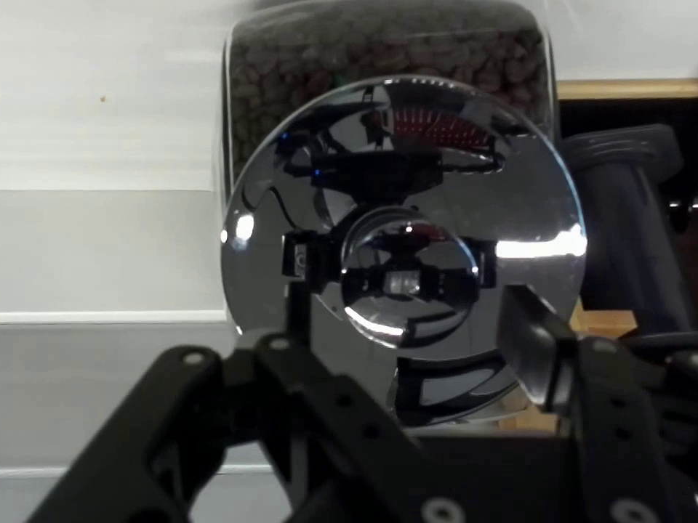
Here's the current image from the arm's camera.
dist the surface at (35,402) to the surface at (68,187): 163 mm
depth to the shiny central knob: 180 mm
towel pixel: Towel not found
